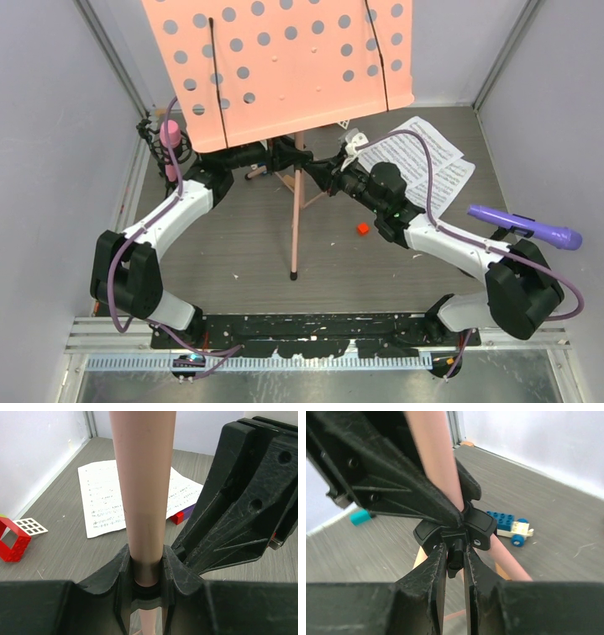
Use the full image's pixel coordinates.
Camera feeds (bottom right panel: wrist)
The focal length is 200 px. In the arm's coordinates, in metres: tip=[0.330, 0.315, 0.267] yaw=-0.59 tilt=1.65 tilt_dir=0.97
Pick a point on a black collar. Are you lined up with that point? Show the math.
Black collar: pixel (480, 524)
Spot straight below the gripper: (454, 549)
Offset right in the picture ≈ 0.020 m
Offset up in the picture ≈ 0.006 m
Picture right, in the arm's axes = (cos(yaw), sin(yaw)) = (cos(-0.59), sin(-0.59)) = (0.831, -0.556)
Picture up, in the arm's axes = (-sin(yaw), cos(yaw)) = (0.556, 0.831)
Move = offset right · picture right + offset up · picture up = 0.020 · (0.831, -0.556) + 0.006 · (0.556, 0.831) = (0.020, -0.006) m
New position = tip + move = (0.330, 0.315) + (0.020, -0.006) = (0.350, 0.309) m
Distance to move = √(0.020² + (-0.006)²) = 0.021 m
Lined up (within 0.02 m)? 0.021 ≥ 0.02, so no
